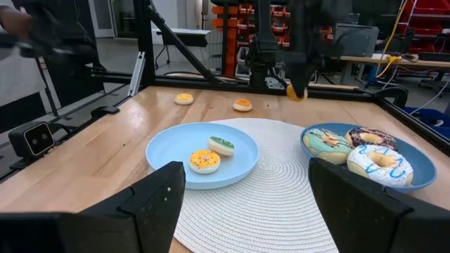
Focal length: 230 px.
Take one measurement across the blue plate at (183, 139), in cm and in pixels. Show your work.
Real size ≈ 17.6 cm
Edge pixels: (146, 156), (258, 156)
Apparent size = 258 - 146 = 112 px
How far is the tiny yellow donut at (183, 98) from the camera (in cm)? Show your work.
Real size ≈ 4.9 cm
Edge pixels: (175, 99), (193, 99)
Apparent size = 193 - 175 = 18 px
Distance = focal length · real size / apparent size = 230 · 4.9 / 18 = 62.6 cm
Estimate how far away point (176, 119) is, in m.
0.526
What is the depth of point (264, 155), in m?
0.403
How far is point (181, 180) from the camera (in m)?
0.094
